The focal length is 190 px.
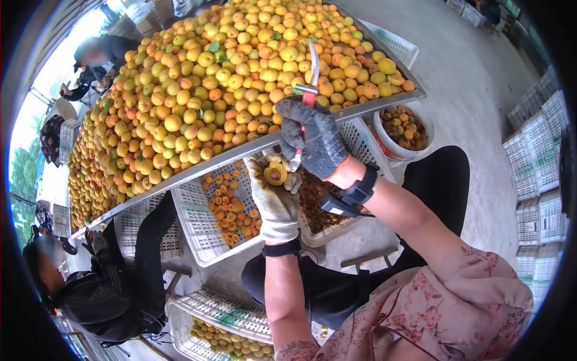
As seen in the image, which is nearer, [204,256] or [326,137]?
[326,137]

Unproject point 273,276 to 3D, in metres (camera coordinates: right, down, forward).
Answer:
(-0.034, 0.184, 0.287)

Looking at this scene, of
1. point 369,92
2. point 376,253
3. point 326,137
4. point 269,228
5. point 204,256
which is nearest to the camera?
point 326,137

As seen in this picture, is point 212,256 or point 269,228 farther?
point 212,256

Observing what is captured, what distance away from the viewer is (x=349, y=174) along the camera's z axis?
9.94 inches

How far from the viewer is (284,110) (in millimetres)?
239

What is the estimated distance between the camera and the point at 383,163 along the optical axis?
0.563 meters

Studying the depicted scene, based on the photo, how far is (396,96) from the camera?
407 millimetres

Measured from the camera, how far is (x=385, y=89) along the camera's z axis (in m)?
0.406

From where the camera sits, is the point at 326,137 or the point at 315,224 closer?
the point at 326,137

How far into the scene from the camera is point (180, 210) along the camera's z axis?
602 mm

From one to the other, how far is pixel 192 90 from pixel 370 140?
584 mm

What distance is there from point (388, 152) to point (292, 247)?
1.834 ft

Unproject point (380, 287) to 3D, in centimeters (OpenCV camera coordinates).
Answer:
(20.9, 27.5, 34.0)

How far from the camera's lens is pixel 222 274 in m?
0.751

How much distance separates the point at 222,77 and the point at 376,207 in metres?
0.490

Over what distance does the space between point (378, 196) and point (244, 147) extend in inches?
12.05

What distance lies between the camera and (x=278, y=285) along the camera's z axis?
281 millimetres

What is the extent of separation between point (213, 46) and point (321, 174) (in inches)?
19.09

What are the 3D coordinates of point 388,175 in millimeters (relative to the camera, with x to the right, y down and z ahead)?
(318, 14, 553)

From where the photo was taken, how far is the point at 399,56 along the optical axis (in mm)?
793

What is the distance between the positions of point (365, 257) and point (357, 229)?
13.7 centimetres

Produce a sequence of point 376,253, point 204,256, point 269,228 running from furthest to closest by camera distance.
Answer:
point 376,253, point 204,256, point 269,228
